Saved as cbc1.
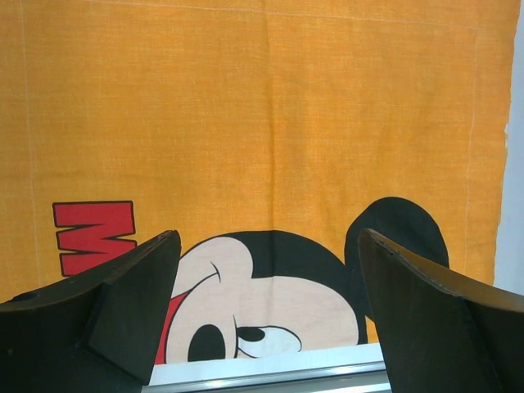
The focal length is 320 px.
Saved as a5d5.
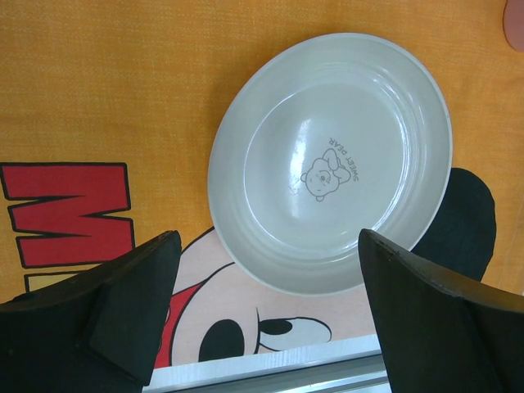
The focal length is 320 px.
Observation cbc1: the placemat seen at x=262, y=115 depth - 12.9 inches.
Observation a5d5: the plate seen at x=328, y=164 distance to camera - 10.0 inches.
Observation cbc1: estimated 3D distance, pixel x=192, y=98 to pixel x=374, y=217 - 9.2 inches.
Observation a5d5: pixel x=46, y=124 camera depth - 7.7 inches.
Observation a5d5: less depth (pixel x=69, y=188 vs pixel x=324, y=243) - Pixel x=69, y=188.
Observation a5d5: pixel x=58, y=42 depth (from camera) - 7.3 inches.
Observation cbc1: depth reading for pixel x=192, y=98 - 12.4 inches.
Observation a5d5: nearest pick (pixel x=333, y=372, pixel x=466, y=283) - Pixel x=466, y=283.
